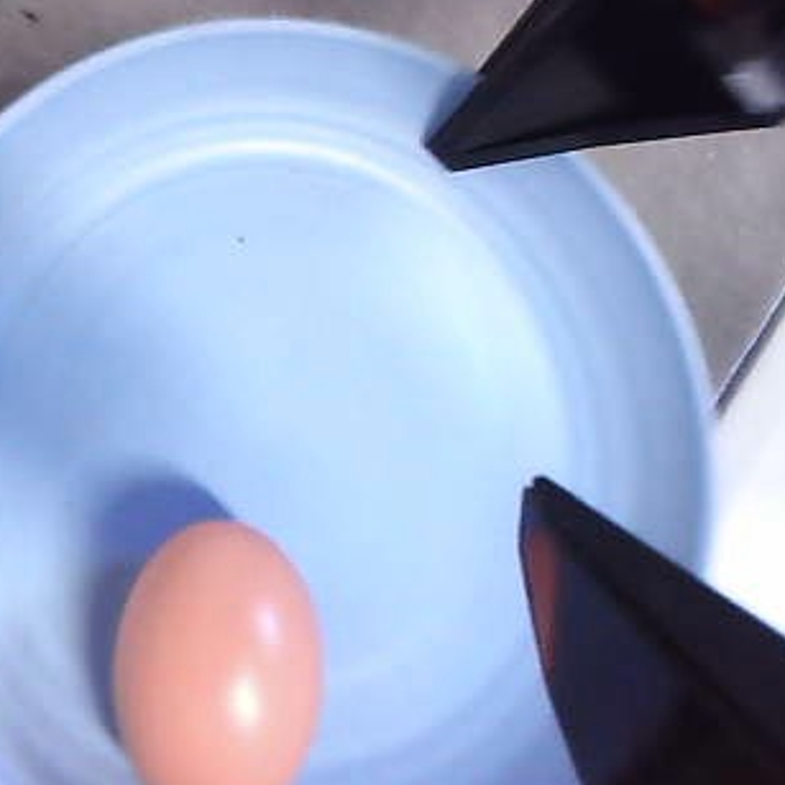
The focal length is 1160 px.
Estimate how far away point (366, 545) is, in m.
0.289
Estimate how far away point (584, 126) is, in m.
0.278
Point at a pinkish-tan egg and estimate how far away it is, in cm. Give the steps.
Position in the image: (218, 650)
Edge pixels: (113, 675), (320, 675)
Size in the image = 320 - 113 = 207 px
Physical size ~ 4.4 cm
Distance = focal length * physical size / size in the image = 1160 * 4.4 / 207 = 24.7 cm
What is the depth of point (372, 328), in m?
0.312
